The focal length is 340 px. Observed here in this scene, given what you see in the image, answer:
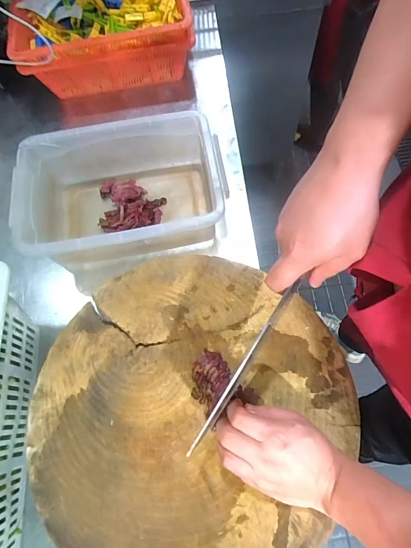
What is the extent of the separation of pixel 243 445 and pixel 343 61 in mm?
1325

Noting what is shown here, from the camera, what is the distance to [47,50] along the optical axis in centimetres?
65.5

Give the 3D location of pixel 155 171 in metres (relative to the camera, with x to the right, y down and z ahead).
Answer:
(-0.097, -0.204, 0.680)

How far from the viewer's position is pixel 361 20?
3.315 feet

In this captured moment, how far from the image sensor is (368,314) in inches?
11.41

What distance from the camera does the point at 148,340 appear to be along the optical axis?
0.472 metres

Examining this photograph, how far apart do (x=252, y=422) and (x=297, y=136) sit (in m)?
1.418

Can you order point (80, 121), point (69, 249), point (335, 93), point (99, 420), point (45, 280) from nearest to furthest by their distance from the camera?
point (99, 420), point (69, 249), point (45, 280), point (80, 121), point (335, 93)

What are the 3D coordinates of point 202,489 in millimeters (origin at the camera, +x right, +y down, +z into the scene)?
(-3, 256, 403)

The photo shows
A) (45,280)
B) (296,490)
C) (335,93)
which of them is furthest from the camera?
(335,93)

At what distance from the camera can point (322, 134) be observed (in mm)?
1558

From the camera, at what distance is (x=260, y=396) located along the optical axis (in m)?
0.434

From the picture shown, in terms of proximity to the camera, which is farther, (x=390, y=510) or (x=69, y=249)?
(x=69, y=249)

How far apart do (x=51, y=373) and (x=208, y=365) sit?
0.697ft

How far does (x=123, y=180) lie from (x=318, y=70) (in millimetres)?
1034

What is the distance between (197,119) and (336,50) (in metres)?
0.919

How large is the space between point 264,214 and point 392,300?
4.392 ft

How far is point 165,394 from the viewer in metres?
0.447

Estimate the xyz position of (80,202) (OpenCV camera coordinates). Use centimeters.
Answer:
(-23.9, -13.6, 66.4)

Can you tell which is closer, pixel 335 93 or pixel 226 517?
pixel 226 517

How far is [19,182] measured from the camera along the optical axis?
575 mm

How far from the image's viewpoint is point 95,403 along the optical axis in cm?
44.8

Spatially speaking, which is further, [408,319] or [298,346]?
[298,346]
